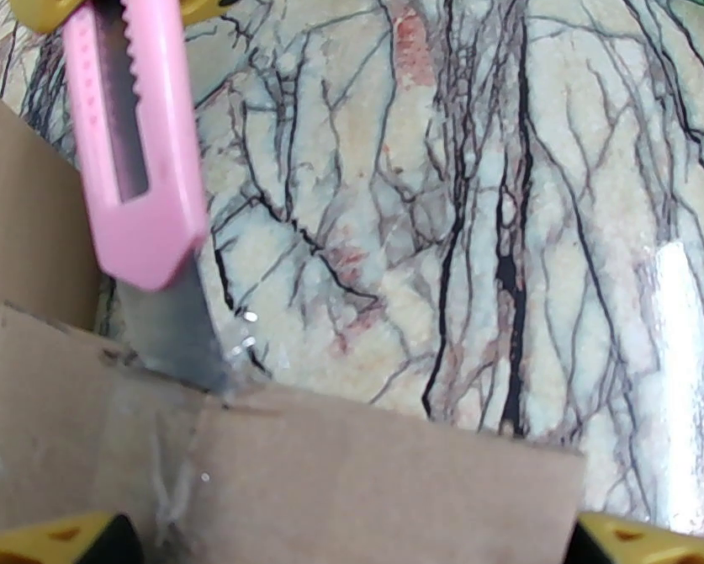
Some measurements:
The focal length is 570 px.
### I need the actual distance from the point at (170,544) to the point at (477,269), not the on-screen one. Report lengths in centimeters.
It's about 20.7cm.

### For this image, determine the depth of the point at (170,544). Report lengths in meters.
Depth: 0.087m.

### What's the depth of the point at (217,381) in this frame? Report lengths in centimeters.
Maybe 9.9cm.

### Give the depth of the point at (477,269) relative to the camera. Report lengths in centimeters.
26.6cm or so.

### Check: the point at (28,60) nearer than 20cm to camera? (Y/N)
N

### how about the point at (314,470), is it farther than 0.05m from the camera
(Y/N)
Y

